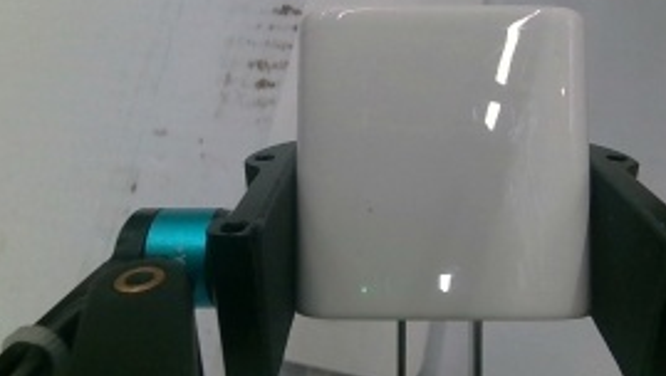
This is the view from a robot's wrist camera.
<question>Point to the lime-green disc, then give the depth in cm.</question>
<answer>no lime-green disc visible</answer>
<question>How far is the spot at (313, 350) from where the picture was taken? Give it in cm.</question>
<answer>22.1</answer>
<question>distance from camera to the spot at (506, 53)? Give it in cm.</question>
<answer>8.2</answer>
